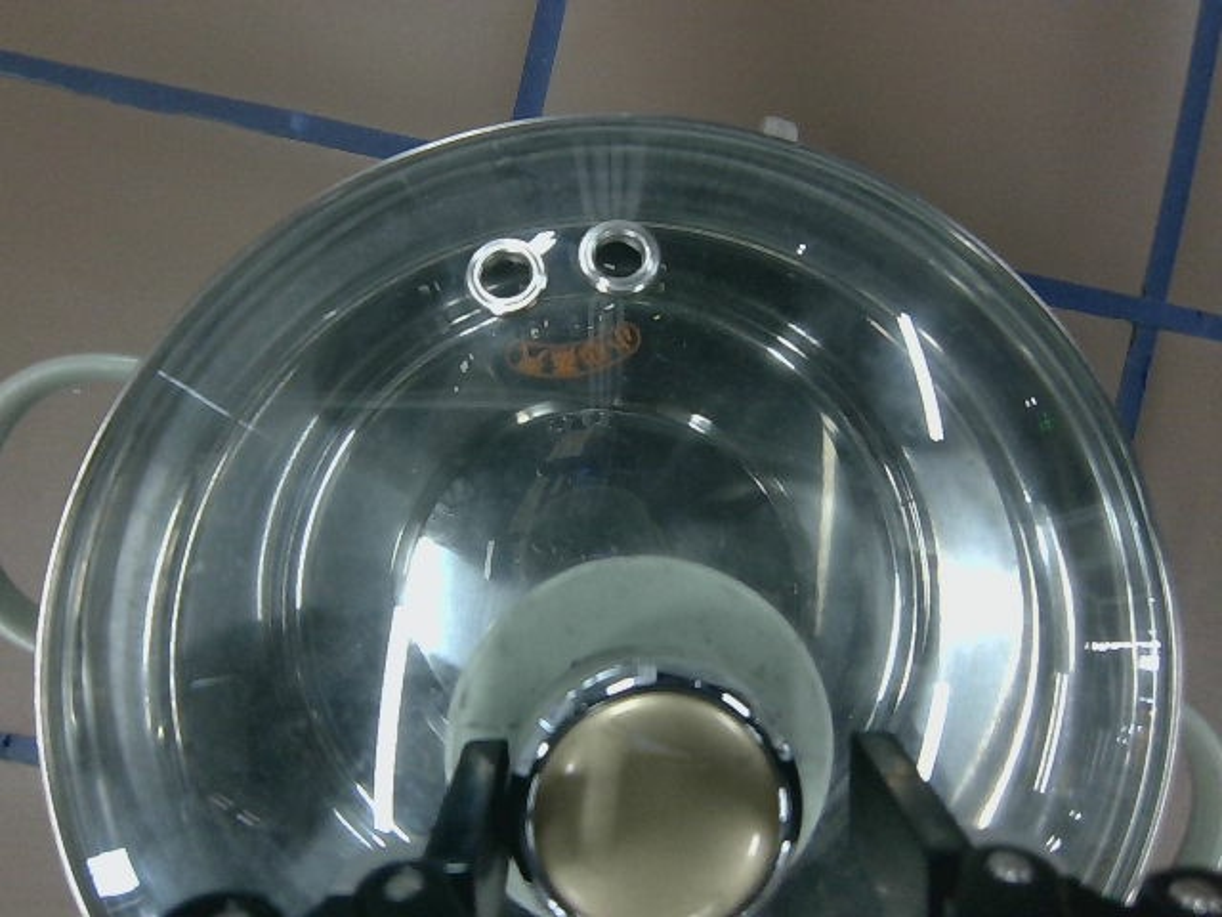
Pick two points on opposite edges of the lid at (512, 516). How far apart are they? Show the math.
Actual size ≈ 21.8 cm
Edges: (65, 516), (1146, 516)
Size in the image = 1146 - 65 = 1081 px
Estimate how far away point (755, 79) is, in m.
0.321
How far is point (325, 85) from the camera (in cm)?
31.4
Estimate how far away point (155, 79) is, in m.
0.311
